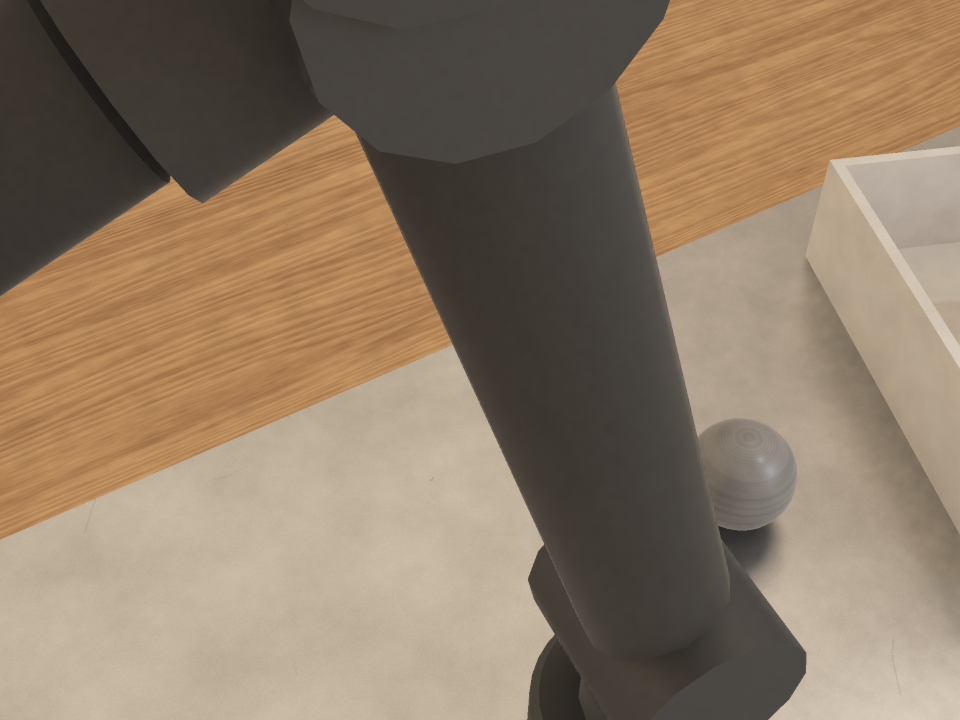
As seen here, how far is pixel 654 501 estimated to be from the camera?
386 millimetres

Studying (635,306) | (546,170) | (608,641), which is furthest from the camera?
(608,641)

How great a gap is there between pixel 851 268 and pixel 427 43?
1.865ft

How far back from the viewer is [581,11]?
0.777 feet

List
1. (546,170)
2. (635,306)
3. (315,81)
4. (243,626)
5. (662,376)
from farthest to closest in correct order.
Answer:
(243,626)
(662,376)
(635,306)
(546,170)
(315,81)

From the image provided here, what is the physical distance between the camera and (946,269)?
2.625 ft

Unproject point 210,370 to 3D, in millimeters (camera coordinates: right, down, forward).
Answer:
(-426, 17, 2015)

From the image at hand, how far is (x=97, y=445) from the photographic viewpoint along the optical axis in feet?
6.242

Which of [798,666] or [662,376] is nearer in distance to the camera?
[662,376]

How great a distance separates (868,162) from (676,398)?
44.5cm

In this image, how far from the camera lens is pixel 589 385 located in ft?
1.093

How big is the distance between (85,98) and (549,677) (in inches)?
15.41

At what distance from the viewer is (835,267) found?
2.524 ft

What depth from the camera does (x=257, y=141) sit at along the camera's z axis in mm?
242

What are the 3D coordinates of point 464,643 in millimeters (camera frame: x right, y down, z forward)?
(-7, 136, 609)

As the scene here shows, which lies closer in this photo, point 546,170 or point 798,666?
point 546,170

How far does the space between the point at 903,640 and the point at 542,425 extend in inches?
13.59

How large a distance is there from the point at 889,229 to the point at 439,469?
33.2 cm

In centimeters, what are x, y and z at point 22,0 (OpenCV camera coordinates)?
(-8.3, -6.5, 23.1)

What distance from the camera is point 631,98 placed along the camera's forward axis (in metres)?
2.562

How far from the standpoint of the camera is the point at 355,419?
2.329 ft

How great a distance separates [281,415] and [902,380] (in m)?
1.360
